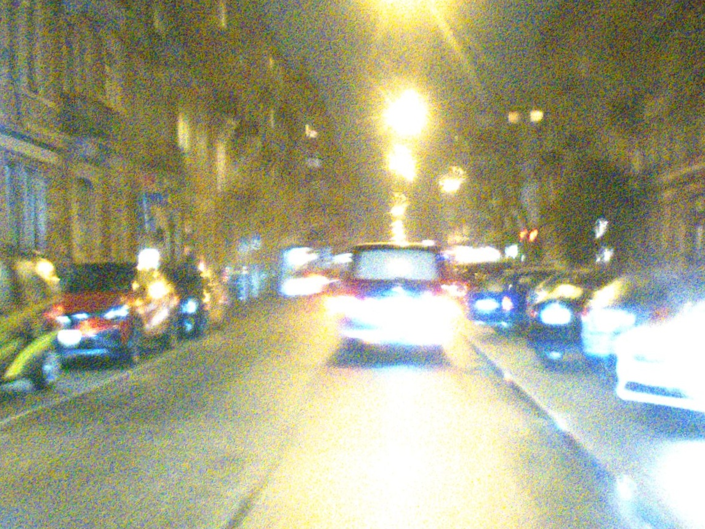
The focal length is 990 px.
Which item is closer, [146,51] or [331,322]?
[331,322]

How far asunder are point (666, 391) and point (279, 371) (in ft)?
23.9

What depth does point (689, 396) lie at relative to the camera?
30.3 feet

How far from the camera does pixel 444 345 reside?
667 inches

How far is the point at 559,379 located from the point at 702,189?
25.6 m

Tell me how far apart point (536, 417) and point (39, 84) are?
16211mm

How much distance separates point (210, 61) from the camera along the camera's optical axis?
1762 inches

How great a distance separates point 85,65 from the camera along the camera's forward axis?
88.8 ft

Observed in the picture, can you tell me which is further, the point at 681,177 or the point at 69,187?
the point at 681,177

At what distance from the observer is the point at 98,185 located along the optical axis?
2718 centimetres

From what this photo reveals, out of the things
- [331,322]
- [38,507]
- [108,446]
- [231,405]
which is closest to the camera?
[38,507]

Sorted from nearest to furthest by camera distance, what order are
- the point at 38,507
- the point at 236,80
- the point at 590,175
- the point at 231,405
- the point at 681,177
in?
the point at 38,507, the point at 231,405, the point at 681,177, the point at 590,175, the point at 236,80

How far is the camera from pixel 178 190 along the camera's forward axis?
3644 centimetres

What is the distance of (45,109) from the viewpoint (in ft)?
76.1

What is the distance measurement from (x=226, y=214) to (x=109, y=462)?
125ft

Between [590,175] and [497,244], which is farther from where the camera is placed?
[497,244]

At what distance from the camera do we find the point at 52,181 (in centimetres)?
2343

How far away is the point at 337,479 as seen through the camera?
24.1 ft

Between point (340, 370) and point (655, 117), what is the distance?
32.6 m

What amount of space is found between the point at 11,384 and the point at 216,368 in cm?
513

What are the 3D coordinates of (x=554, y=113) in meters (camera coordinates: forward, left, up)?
(72.29, -14.86, 10.62)

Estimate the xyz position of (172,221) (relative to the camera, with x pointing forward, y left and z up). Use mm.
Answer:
(37478, 6678, 1516)

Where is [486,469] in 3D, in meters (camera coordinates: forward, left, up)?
(7.75, -1.05, -1.53)
